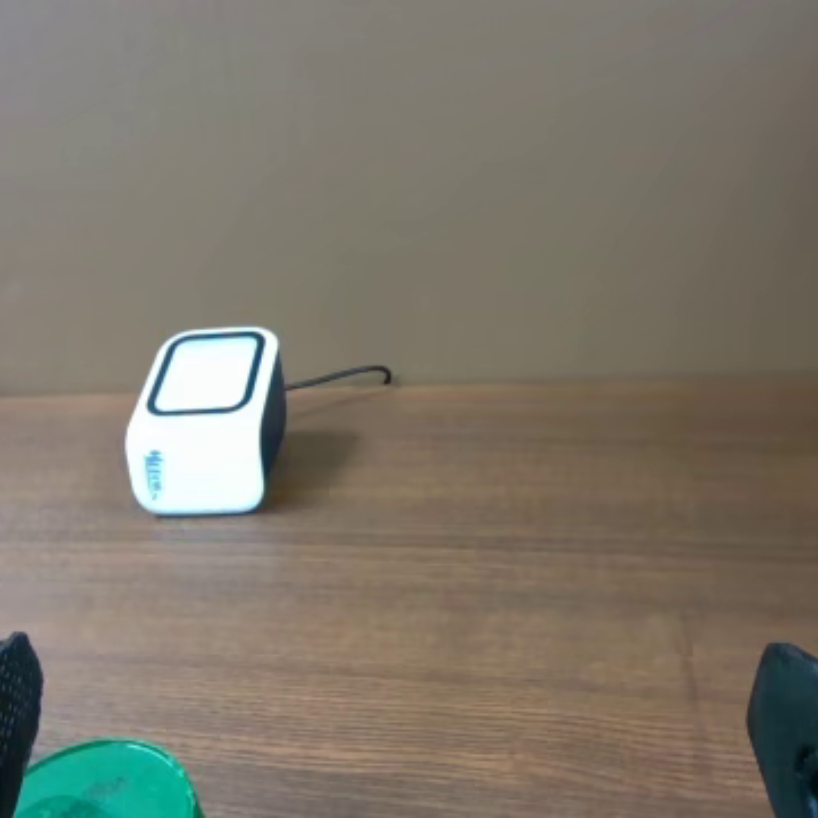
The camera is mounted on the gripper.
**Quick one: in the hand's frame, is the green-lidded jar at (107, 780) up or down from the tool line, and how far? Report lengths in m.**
The gripper should go 0.112 metres down.

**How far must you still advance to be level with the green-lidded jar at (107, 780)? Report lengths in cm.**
7.3 centimetres in the pointing direction.

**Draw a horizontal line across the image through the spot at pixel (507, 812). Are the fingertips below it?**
No.

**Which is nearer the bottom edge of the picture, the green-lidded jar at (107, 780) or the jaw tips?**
The green-lidded jar at (107, 780) is nearer the bottom of the picture than the jaw tips.

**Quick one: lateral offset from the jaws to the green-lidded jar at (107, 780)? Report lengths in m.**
0.082 metres to the left, more or less.

